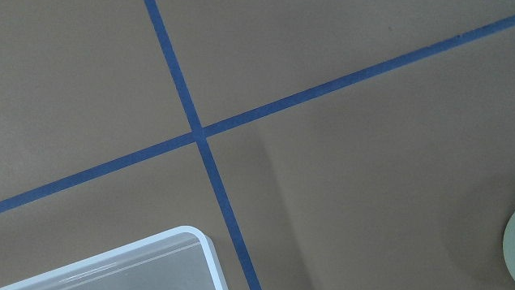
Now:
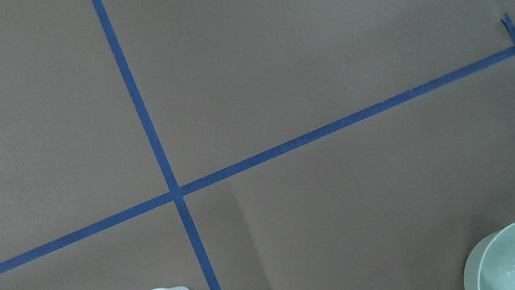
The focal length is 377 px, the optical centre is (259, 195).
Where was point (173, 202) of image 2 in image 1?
[195, 144]
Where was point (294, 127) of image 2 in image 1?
[331, 68]
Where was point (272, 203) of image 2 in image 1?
[302, 150]
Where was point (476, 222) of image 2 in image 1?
out of view
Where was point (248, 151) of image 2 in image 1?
[279, 92]
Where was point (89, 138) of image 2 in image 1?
[105, 68]
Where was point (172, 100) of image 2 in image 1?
[198, 30]
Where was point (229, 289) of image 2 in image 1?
[252, 240]
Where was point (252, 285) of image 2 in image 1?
[277, 237]
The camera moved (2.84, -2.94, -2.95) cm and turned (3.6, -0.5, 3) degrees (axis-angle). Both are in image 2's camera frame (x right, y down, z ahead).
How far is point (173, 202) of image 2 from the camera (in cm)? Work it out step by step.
In image 1: (195, 144)
Lens distortion: small
With the camera's turn undone = (195, 144) rotated by (-3.6, 0.5, -3) degrees = (197, 171)
Disparity in y = 171 - 202 = -31 px
Pixels from centre = 171 - 195 = -24 px
Depth = (focal length × move down - pixels from centre × move ahead) / disparity = (377 × (-2.94) - (-24) × (-2.95)) / (-31) = (-1108.38 - 70.8) / (-31) = -1179.18 / (-31) = 38.0 cm
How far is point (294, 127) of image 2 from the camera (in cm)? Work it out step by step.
In image 1: (331, 68)
Lens distortion: small
With the camera's turn undone = (331, 68) rotated by (-3.6, 0.5, -3) degrees = (327, 90)
Disparity in y = 90 - 127 = -37 px
Pixels from centre = 90 - 195 = -105 px
Depth = (focal length × move down - pixels from centre × move ahead) / disparity = (377 × (-2.94) - (-105) × (-2.95)) / (-37) = (-1108.38 - 309.75) / (-37) = -1418.13 / (-37) = 38.3 cm
